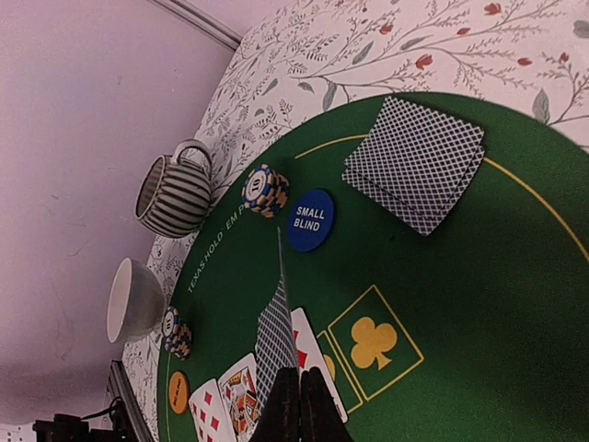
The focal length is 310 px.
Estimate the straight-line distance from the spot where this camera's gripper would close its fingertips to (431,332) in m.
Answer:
0.084

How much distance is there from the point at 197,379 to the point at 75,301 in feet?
1.258

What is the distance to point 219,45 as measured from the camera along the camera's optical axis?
59.7 cm

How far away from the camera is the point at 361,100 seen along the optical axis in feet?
0.786

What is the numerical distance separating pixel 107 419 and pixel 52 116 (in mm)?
573

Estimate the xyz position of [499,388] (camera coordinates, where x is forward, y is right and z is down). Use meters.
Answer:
(0.108, 0.092, 0.077)

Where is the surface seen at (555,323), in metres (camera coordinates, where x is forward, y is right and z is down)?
(0.100, 0.114, 0.046)

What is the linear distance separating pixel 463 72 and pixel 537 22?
0.070 m

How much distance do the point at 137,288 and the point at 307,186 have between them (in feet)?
0.806

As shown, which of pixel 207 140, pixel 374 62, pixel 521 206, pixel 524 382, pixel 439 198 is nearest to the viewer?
pixel 524 382

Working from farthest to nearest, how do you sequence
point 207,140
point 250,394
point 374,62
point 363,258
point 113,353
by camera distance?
point 113,353
point 207,140
point 374,62
point 250,394
point 363,258

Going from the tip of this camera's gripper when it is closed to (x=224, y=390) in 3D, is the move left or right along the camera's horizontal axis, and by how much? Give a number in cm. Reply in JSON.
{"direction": "left", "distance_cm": 6.4}

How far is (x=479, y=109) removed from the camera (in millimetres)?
159

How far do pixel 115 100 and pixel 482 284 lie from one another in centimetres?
61.2

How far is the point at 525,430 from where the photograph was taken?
90 millimetres

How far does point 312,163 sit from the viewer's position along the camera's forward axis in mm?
258

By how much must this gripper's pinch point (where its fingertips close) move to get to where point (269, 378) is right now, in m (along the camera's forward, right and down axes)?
(0.114, -0.021, 0.062)

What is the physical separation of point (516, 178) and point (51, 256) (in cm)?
65.2

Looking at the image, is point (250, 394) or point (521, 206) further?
point (250, 394)

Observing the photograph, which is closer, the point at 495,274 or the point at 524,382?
the point at 524,382

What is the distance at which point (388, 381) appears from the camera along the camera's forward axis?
149mm

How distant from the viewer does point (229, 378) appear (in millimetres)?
239

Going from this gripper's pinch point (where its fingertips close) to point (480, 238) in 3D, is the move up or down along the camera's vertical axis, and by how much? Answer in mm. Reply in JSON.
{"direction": "up", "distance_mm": 42}

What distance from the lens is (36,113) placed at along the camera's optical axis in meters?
0.400

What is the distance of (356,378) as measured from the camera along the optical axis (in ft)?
0.536

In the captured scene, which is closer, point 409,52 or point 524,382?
point 524,382

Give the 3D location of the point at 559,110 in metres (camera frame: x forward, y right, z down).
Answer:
(0.122, 0.143, -0.059)
